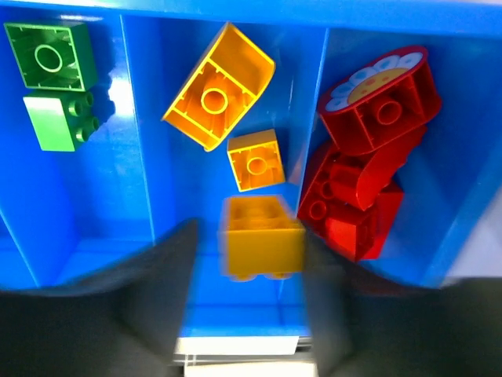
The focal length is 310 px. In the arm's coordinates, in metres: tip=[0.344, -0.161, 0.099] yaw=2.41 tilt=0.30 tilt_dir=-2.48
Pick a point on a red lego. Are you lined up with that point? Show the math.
Red lego: pixel (389, 98)
Where the gripper would land: (246, 225)
Error right in the picture: about 0.076 m
Error up in the picture: about 0.048 m
Picture right, in the arm's axes = (cos(yaw), sin(yaw)) = (cos(2.41), sin(2.41)) = (-0.744, 0.668)
Picture up, in the arm's axes = (-sin(yaw), cos(yaw)) = (-0.668, -0.744)
Move = error right * picture right + error up * picture up = 0.076 * (-0.744, 0.668) + 0.048 * (-0.668, -0.744) = (-0.089, 0.015) m
New position = tip + move = (0.344, -0.161) + (-0.089, 0.015) = (0.255, -0.146) m
Length of the move = sqrt((-0.089)^2 + 0.015^2) = 0.090 m
Lined up (within 0.02 m)? 0.090 >= 0.02, so no
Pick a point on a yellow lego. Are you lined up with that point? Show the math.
Yellow lego: pixel (229, 78)
Where the gripper would land: (246, 225)
Error right in the picture: about -0.006 m
Error up in the picture: about 0.061 m
Picture right, in the arm's axes = (cos(yaw), sin(yaw)) = (cos(2.41), sin(2.41)) = (-0.744, 0.668)
Picture up, in the arm's axes = (-sin(yaw), cos(yaw)) = (-0.668, -0.744)
Move = error right * picture right + error up * picture up = -0.006 * (-0.744, 0.668) + 0.061 * (-0.668, -0.744) = (-0.036, -0.049) m
New position = tip + move = (0.344, -0.161) + (-0.036, -0.049) = (0.308, -0.210) m
Length of the move = sqrt((-0.036)^2 + (-0.049)^2) = 0.061 m
Lined up (within 0.02 m)? 0.061 >= 0.02, so no
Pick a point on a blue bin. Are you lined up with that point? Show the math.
Blue bin: pixel (81, 210)
Where the gripper would land: (246, 225)
Error right in the picture: about -0.130 m
Error up in the picture: about -0.048 m (measured parallel to the ground, though from here the point appears above the landing spot)
Picture right, in the arm's axes = (cos(yaw), sin(yaw)) = (cos(2.41), sin(2.41)) = (-0.744, 0.668)
Picture up, in the arm's axes = (-sin(yaw), cos(yaw)) = (-0.668, -0.744)
Move = error right * picture right + error up * picture up = -0.130 * (-0.744, 0.668) + (-0.048) * (-0.668, -0.744) = (0.129, -0.051) m
New position = tip + move = (0.344, -0.161) + (0.129, -0.051) = (0.473, -0.212) m
Length of the move = sqrt(0.129^2 + (-0.051)^2) = 0.139 m
Lined up (within 0.02 m)? 0.139 >= 0.02, so no
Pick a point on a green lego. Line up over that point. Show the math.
Green lego: pixel (52, 54)
Where the gripper would land: (246, 225)
Error right in the picture: about -0.100 m
Error up in the picture: about 0.069 m
Picture right, in the arm's axes = (cos(yaw), sin(yaw)) = (cos(2.41), sin(2.41)) = (-0.744, 0.668)
Picture up, in the arm's axes = (-sin(yaw), cos(yaw)) = (-0.668, -0.744)
Move = error right * picture right + error up * picture up = -0.100 * (-0.744, 0.668) + 0.069 * (-0.668, -0.744) = (0.028, -0.118) m
New position = tip + move = (0.344, -0.161) + (0.028, -0.118) = (0.372, -0.279) m
Length of the move = sqrt(0.028^2 + (-0.118)^2) = 0.121 m
Lined up to begin with (within 0.02 m)? 0.121 >= 0.02, so no
